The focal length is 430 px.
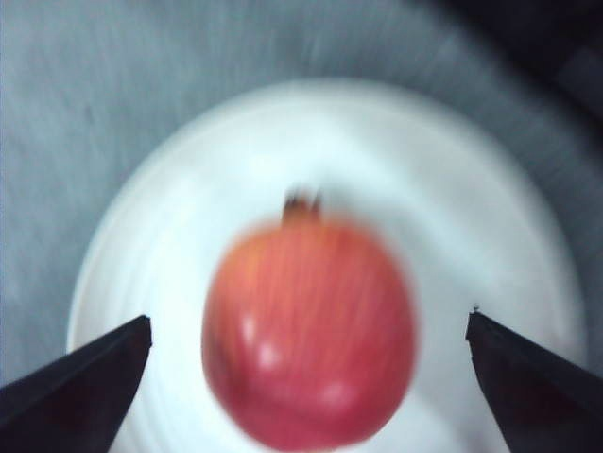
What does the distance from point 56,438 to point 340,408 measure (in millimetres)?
72

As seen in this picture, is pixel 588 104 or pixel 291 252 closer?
pixel 291 252

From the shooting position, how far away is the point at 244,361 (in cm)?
12.7

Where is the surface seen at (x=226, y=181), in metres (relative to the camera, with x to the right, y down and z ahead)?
(-0.036, -0.022, 0.207)

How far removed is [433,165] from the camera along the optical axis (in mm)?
199

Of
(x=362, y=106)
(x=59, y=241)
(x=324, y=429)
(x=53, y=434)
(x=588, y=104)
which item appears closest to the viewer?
(x=53, y=434)

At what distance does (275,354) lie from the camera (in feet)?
0.407

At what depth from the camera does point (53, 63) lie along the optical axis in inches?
9.75

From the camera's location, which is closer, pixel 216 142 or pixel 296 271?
pixel 296 271

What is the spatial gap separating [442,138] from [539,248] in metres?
0.065

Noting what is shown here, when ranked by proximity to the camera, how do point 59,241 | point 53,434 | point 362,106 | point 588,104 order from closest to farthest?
point 53,434 → point 588,104 → point 362,106 → point 59,241

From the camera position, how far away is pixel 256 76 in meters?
0.225

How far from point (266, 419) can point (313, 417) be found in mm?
15

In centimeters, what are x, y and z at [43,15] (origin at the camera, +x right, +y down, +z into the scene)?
(-15.2, -12.5, 25.5)

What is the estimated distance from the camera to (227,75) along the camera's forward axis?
0.228 meters

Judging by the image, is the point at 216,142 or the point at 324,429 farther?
the point at 216,142

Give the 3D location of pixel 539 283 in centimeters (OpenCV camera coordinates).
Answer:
(10.2, 2.4, 18.2)

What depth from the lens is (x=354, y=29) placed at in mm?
219

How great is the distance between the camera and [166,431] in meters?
0.191

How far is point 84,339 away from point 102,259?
0.115ft

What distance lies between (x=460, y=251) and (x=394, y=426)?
80 millimetres

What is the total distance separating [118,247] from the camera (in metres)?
0.197

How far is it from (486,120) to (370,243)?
102mm
